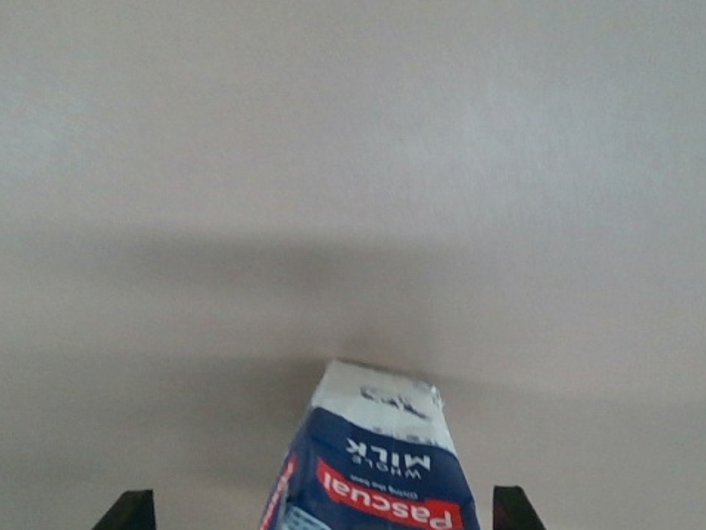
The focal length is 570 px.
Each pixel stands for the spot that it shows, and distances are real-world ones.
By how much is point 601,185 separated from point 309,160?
0.176 metres

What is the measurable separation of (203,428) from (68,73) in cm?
24.1

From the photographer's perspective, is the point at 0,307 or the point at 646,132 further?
the point at 0,307

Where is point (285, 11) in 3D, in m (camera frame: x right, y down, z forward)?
(-0.040, -0.150, 0.343)

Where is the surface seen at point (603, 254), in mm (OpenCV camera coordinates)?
(151, -6, 343)

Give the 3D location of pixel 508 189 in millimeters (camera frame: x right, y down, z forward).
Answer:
(93, -45, 343)

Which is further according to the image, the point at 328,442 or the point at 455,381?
the point at 455,381

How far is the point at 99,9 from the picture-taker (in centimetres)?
35.3

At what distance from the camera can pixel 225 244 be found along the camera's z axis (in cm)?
36.2

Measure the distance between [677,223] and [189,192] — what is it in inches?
11.68

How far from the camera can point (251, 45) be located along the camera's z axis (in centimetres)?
34.7

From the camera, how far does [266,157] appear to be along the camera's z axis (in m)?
0.354

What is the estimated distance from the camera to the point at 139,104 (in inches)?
14.05

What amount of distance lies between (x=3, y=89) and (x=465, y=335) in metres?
0.328

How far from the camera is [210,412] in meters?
0.376

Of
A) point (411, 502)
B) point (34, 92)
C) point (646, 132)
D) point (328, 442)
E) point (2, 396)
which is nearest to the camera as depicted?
point (411, 502)

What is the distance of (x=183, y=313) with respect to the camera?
0.370 metres

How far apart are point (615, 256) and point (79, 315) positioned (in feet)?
1.123

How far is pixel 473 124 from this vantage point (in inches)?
13.43

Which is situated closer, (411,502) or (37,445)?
(411,502)

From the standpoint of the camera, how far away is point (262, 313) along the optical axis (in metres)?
0.365

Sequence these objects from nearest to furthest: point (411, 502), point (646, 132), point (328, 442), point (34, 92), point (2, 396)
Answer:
1. point (411, 502)
2. point (328, 442)
3. point (646, 132)
4. point (34, 92)
5. point (2, 396)

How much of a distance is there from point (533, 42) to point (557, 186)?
0.277 feet
